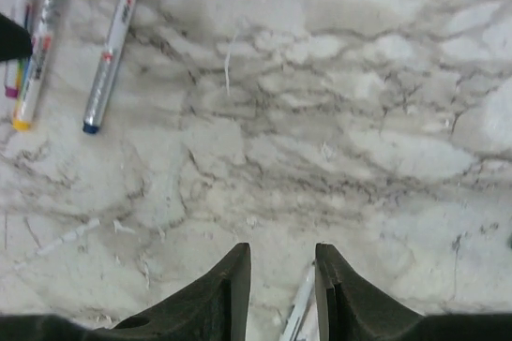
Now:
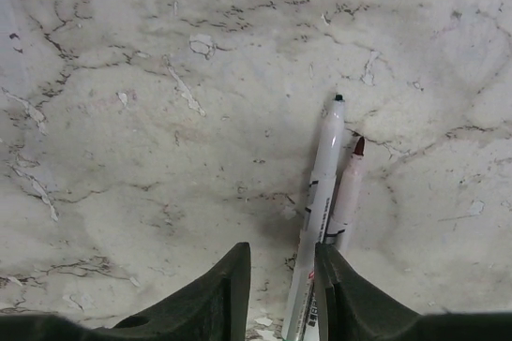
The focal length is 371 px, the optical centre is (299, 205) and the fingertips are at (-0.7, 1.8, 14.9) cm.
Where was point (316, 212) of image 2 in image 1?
[290, 325]
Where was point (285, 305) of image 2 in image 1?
out of view
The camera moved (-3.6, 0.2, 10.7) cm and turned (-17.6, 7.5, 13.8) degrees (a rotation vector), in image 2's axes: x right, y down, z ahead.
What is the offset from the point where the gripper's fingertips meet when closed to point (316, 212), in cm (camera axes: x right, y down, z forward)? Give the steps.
In image 1: (290, 325)
Lens distortion: small
Corrected for the turn = (290, 325) rotated by (17.6, -7.5, -13.8) degrees = (257, 213)
Shift in x = 257 - 316 = -59 px
Pixels from centre = 257 - 299 = -42 px
Depth = (focal length × move right - pixels from centre × move ahead) / shift = (371 × (-3.6) - (-42) × 10.7) / (-59) = (-1335.6 - (-449.4)) / (-59) = -886.2 / (-59) = 15.0 cm
Right of the camera = (x - centre x) × depth / focal length = (316 - 299) × 15.0 / 371 = 0.7 cm
Down from the camera = (y - centre y) × depth / focal length = (212 - 205) × 15.0 / 371 = 0.3 cm
From the fingertips = (right, down, depth) - fingertips = (0.7, 0.3, 15.0) - (-0.7, 1.8, 14.9) = (1.4, -1.5, 0.1) cm
Would the fingertips close on that exact spot? maybe
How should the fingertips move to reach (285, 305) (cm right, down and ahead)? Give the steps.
In image 1: out of view, so can't triangulate
Depth ≈ 18.8 cm
Right of the camera = (x - centre x) × depth / focal length = (285 - 299) × 18.8 / 371 = -0.7 cm
Down from the camera = (y - centre y) × depth / focal length = (305 - 205) × 18.8 / 371 = 5.1 cm
From the fingertips = (right, down, depth) - fingertips = (-0.7, 5.1, 18.8) - (-0.7, 1.8, 14.9) = (0.0, 3.3, 3.9) cm
Would the fingertips close on that exact spot? no
